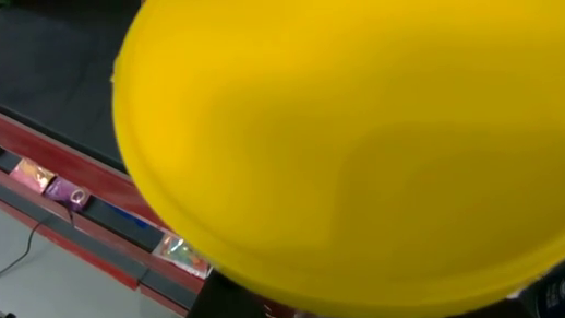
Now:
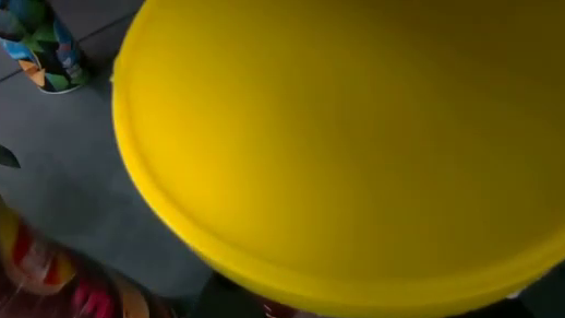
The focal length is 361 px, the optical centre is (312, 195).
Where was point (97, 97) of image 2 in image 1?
[25, 14]
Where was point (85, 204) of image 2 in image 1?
[46, 79]
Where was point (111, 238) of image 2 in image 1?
[78, 92]
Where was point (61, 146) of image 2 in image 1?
[6, 50]
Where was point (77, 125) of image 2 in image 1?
[15, 34]
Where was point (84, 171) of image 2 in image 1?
[35, 60]
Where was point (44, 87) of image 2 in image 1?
out of view
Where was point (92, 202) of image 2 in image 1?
[51, 76]
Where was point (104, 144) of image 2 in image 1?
[46, 42]
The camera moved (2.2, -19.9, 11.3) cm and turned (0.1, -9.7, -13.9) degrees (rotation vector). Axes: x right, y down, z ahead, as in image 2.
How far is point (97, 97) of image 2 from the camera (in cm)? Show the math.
Same point in image 1: (25, 14)
Lens distortion: small
Corrected for the turn = (25, 14) rotated by (-0.1, 9.7, 13.9) degrees = (158, -18)
Parallax in y = -18 - 97 = -115 px
Pixels from centre = -18 - 195 = -213 px
Depth = (focal length * move down - pixels from centre * move ahead) / parallax = (361 * (-19.9) - (-213) * 11.3) / (-115) = (-7183.9 - (-2406.9)) / (-115) = -4777 / (-115) = 41.5 cm
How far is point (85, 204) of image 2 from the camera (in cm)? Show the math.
Same point in image 1: (46, 79)
Lens distortion: small
Corrected for the turn = (46, 79) rotated by (-0.1, 9.7, 13.9) degrees = (161, 43)
Parallax in y = 43 - 204 = -161 px
Pixels from centre = 43 - 195 = -152 px
Depth = (focal length * move down - pixels from centre * move ahead) / parallax = (361 * (-19.9) - (-152) * 11.3) / (-161) = (-7183.9 - (-1717.6)) / (-161) = -5466.3 / (-161) = 34.0 cm
